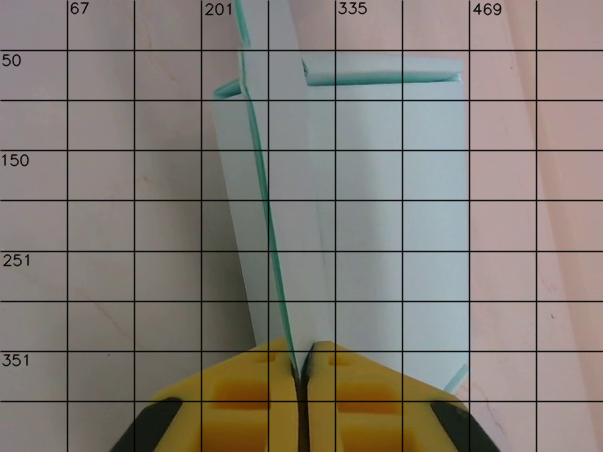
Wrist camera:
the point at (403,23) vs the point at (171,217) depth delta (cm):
12
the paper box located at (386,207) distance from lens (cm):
13
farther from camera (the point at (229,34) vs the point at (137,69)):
point at (229,34)
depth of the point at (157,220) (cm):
13
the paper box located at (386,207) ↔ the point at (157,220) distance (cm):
8
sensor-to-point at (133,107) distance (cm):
13
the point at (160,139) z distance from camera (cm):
14
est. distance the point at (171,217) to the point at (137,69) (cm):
6
